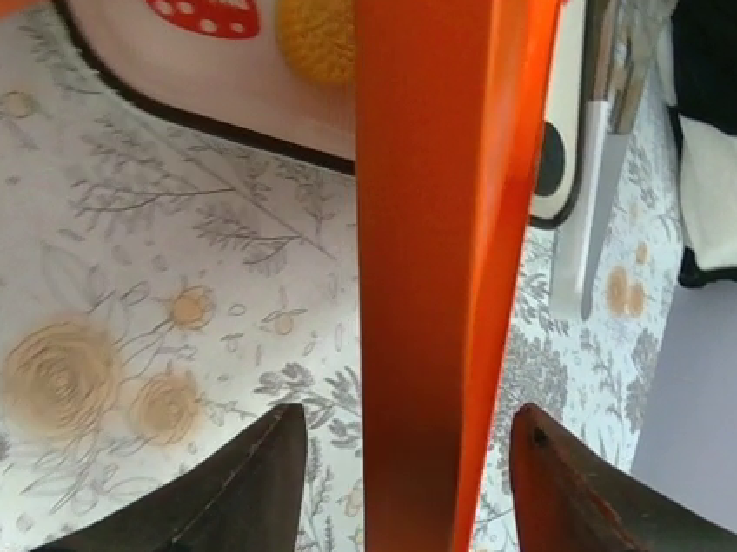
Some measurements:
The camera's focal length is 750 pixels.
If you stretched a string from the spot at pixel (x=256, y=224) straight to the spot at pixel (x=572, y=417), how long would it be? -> It's about 31.7 cm.
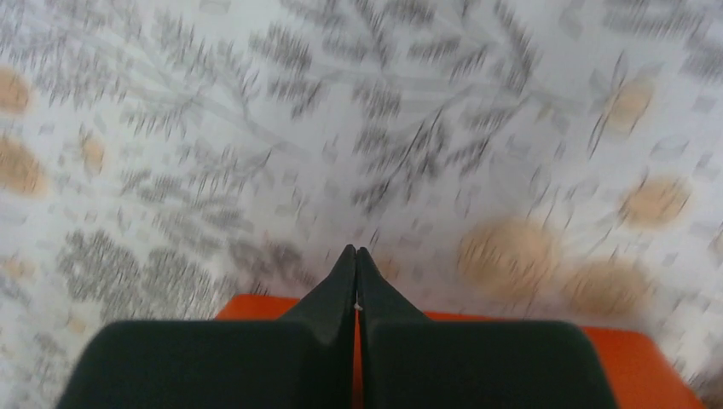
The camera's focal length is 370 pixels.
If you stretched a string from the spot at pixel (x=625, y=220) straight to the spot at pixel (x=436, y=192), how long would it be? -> It's about 6.9 cm.
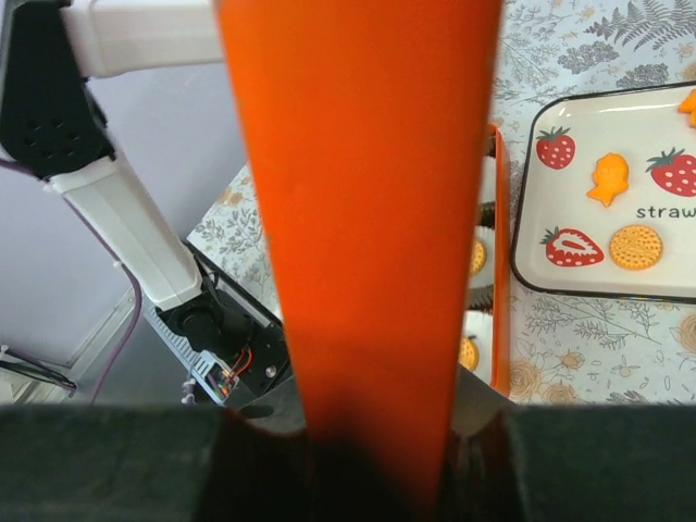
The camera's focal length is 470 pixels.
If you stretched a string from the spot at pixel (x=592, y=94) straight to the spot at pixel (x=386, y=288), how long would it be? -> It's about 60.9 cm.
